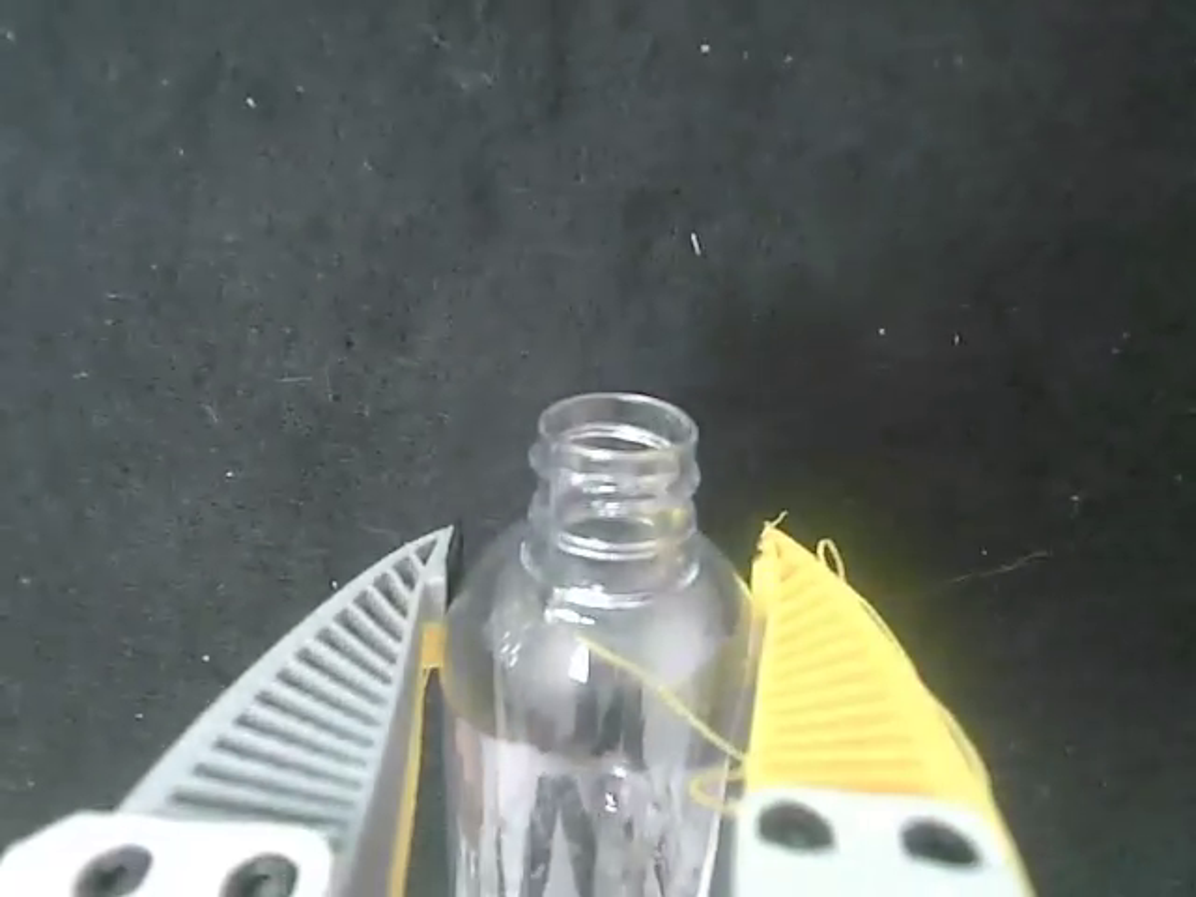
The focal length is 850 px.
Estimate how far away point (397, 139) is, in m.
0.133
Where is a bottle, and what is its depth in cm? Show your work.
Position in the image: (600, 634)
Endpoints: (447, 645), (750, 645)
Size in the image = 750 − 447 = 303 px
Actual size ≈ 3.7 cm
Depth = focal length × actual size / size in the image = 850 × 3.7 / 303 = 10.4 cm
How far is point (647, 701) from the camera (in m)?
0.095
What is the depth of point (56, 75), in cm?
13.8
